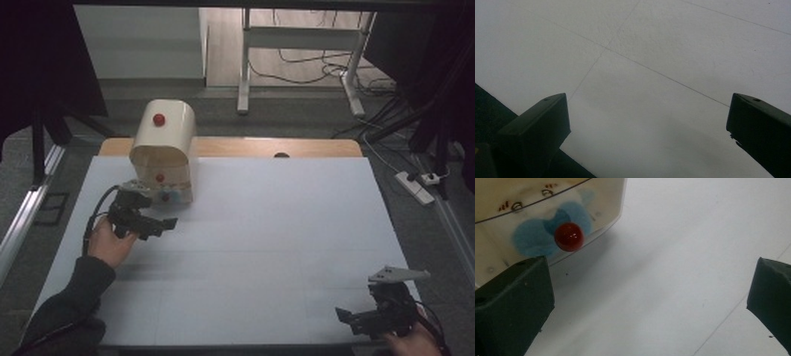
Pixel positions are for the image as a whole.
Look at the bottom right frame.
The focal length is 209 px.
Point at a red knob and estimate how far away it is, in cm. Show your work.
Pixel: (568, 237)
Edges: (559, 226), (580, 247)
Size in pixels = sqrt((580 - 559)**2 + (247 - 226)**2) = 30 px
Actual size ~ 1.7 cm
Distance = focal length * actual size / size in pixels = 209 * 1.7 / 30 = 11.8 cm
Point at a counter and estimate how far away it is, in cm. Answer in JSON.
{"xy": [673, 266], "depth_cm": 19.5}
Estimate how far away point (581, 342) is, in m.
0.154
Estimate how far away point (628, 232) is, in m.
0.203
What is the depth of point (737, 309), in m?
0.187
